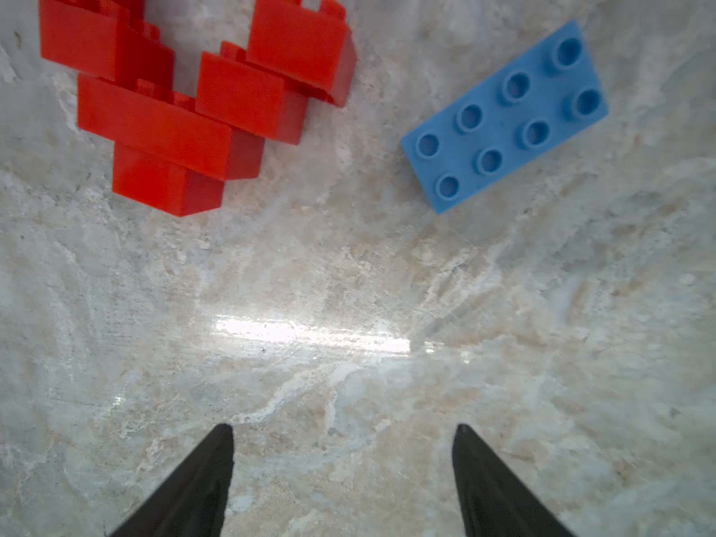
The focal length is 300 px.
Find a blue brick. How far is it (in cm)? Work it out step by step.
Location: (504, 117)
Opposite edges: (483, 81), (531, 160)
Size in pixels = √((531 - 483)² + (160 - 81)²) = 92 px
True size ≈ 3.2 cm
Depth = focal length · true size / size in pixels = 300 · 3.2 / 92 = 10.4 cm
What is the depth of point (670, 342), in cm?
13.9
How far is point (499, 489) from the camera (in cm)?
7.0
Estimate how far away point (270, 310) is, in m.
0.166
